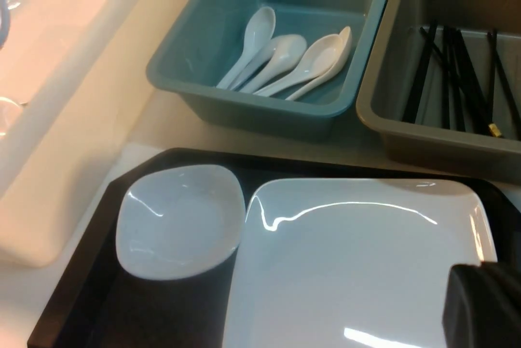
The breadth of the small deep white dish at pixel <181, 219> is about 12.6 cm.
The depth at the small deep white dish at pixel <181, 219> is 46.5 cm.
